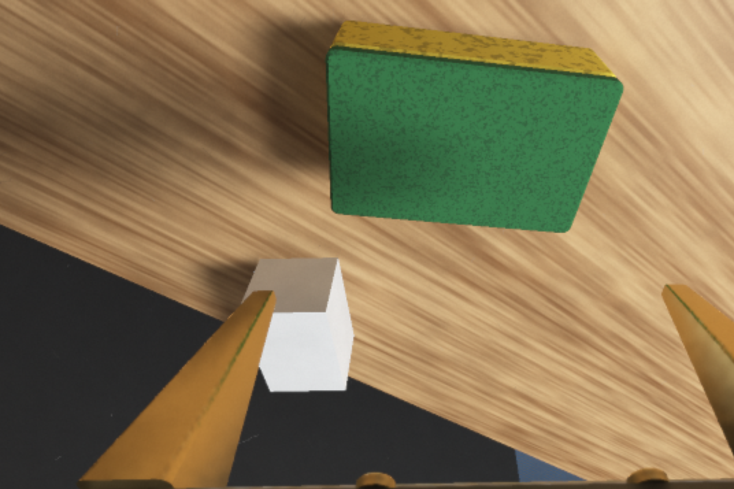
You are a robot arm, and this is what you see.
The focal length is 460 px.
Question: left or right to line up w/ the block near (306,325)?
Answer: Left

Question: How far should I advance the hand so its fingertips are level with the sponge near (463,126)? No need to be exact.
Answer: 6 centimeters

Question: Point (478,160) or point (453,403) — which is the hand nearer to?
Answer: Point (478,160)

Question: Guess how far point (78,141) is from the lens. No need to be exact.
Answer: 19 centimeters

Question: From the wrist camera, does point (78,141) show up left or right of the gripper?
Answer: Left

